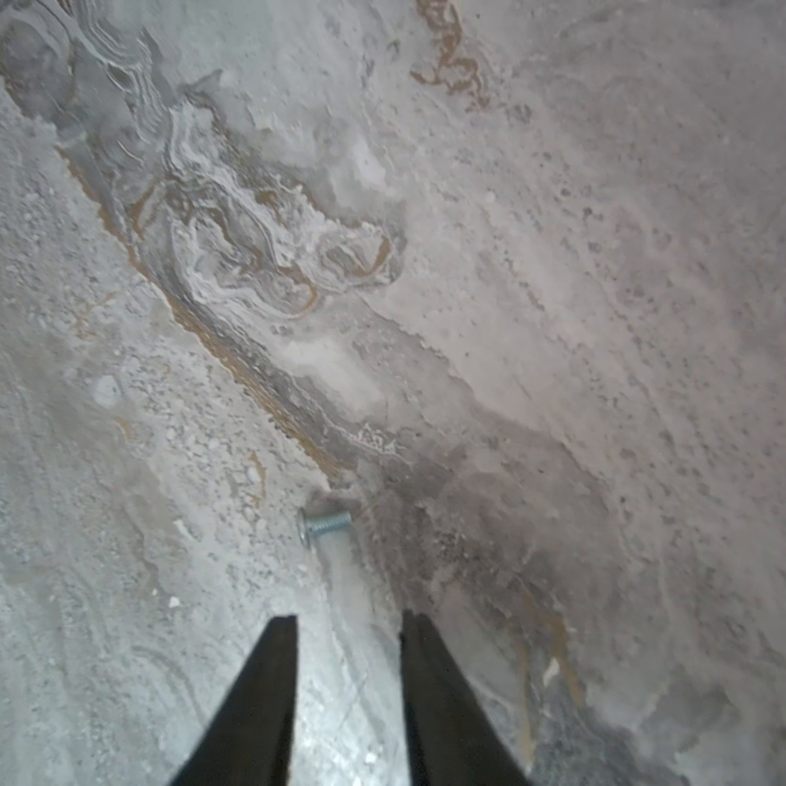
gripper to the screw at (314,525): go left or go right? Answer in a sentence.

It's left for the screw at (314,525).

